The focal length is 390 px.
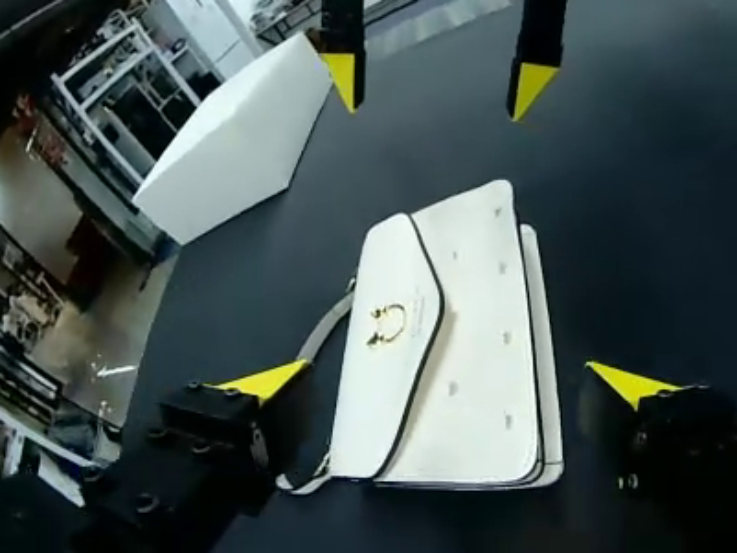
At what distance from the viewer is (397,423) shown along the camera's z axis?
210 mm

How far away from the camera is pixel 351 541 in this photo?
238 millimetres

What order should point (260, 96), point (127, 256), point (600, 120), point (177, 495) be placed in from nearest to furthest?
point (177, 495), point (600, 120), point (260, 96), point (127, 256)

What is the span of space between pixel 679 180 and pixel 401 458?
296 mm

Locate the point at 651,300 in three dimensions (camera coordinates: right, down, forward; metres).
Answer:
(0.187, 0.021, 0.210)

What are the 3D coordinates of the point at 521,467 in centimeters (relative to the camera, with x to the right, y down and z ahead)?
(6.8, 9.4, 16.0)

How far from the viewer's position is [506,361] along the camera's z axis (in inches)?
7.66

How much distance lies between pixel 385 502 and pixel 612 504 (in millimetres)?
151

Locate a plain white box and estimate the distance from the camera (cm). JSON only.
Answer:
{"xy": [238, 138], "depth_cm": 52.5}

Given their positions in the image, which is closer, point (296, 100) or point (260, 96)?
point (260, 96)

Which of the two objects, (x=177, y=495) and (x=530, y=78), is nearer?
(x=177, y=495)

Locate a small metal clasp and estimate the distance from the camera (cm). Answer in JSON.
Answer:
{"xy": [386, 327], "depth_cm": 25.7}

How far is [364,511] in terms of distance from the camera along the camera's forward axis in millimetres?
247

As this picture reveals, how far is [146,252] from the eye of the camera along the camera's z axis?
3773 millimetres

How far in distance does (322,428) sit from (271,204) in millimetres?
390

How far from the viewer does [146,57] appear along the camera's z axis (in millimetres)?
3477

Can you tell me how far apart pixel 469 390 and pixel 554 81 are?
0.397 m

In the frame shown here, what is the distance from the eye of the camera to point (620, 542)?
146 millimetres

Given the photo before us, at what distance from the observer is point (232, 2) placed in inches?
175.13
